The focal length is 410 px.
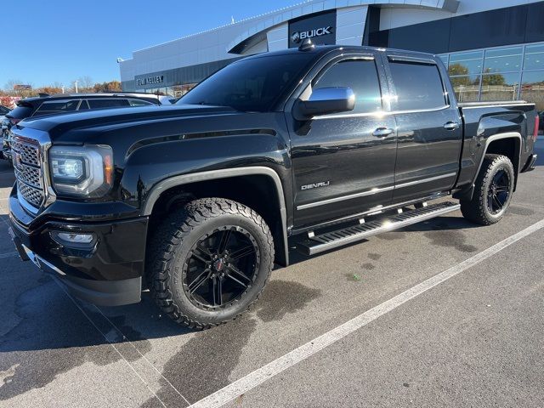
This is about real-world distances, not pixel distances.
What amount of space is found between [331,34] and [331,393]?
25715mm

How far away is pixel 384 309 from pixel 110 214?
216cm

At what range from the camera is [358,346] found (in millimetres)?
2717

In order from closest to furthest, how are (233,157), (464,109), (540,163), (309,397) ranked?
(309,397) → (233,157) → (464,109) → (540,163)

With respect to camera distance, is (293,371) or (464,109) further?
(464,109)

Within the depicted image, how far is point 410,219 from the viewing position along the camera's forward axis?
13.6 feet

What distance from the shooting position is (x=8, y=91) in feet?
212

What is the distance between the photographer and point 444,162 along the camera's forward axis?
443cm

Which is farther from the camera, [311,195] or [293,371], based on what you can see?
[311,195]

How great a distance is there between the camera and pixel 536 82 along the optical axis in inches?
706

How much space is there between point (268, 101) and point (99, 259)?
172cm

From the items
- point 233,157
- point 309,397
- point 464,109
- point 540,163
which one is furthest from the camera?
point 540,163

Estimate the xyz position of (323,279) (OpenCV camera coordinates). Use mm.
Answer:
(479, 700, 3781)

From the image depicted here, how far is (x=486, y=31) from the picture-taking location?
18891mm

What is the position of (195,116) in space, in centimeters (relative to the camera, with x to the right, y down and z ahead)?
(-51, -59, 273)

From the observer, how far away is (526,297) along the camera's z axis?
3.38 meters

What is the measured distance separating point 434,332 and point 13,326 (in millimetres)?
3068

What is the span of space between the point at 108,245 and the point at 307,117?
5.53 feet

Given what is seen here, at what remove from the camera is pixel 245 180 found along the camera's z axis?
3.01 m

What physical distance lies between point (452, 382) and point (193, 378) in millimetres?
1514

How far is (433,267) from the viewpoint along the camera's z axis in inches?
159

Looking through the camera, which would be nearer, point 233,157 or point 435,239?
point 233,157

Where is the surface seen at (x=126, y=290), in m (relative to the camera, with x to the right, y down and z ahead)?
(-0.91, 0.54, 2.54)
